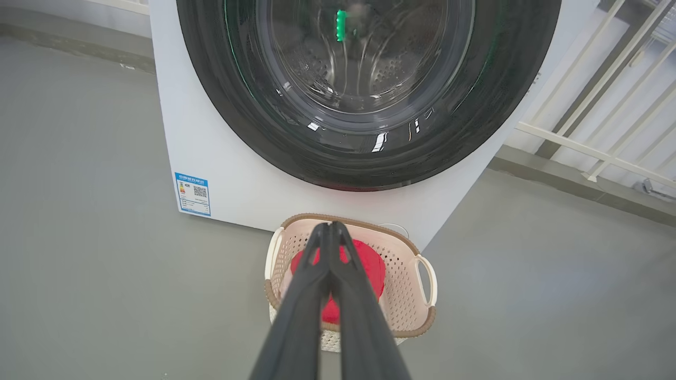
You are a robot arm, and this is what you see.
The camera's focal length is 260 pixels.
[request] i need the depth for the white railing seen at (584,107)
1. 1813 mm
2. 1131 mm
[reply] 2. 1131 mm
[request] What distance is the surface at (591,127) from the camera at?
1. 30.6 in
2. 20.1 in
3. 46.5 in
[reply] 3. 46.5 in
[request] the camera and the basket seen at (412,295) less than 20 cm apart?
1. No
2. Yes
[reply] 1. No
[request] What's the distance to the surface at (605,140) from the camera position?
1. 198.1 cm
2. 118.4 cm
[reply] 2. 118.4 cm
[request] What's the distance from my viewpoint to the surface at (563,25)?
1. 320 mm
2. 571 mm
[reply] 1. 320 mm
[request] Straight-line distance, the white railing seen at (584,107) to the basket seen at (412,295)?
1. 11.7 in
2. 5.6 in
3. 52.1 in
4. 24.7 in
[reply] 3. 52.1 in
